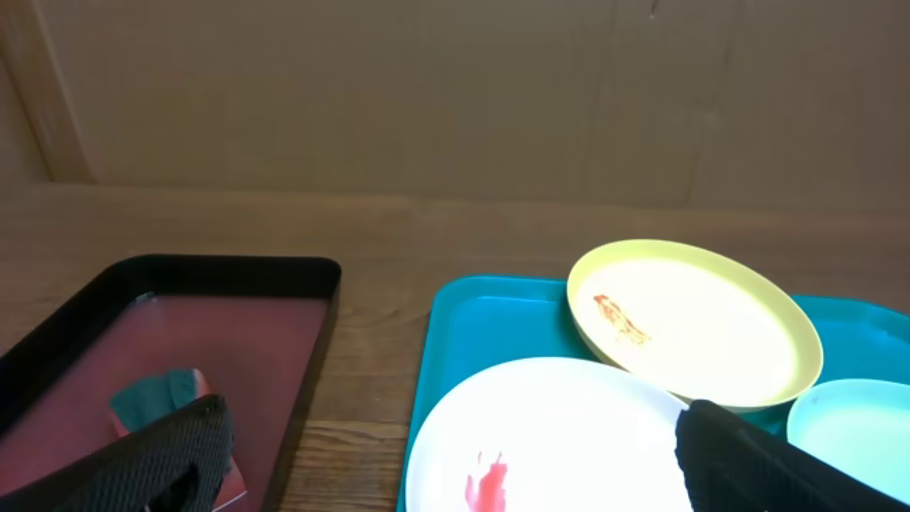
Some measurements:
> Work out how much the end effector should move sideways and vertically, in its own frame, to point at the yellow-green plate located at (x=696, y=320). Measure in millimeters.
Go 201 millimeters right and 145 millimeters down.
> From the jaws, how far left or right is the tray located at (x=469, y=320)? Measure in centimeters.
Just about 1.1 centimeters right.
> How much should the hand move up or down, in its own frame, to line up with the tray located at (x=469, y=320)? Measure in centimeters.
You'd move 14.7 centimeters down.
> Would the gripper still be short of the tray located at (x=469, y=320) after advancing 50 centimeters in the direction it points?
No
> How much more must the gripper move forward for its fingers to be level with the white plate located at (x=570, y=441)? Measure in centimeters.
That'd be 13.3 centimeters.
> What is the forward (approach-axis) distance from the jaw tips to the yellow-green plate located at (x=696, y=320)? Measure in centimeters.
25.3 centimeters ahead.
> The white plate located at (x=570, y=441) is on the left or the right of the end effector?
Going by the photo, right.
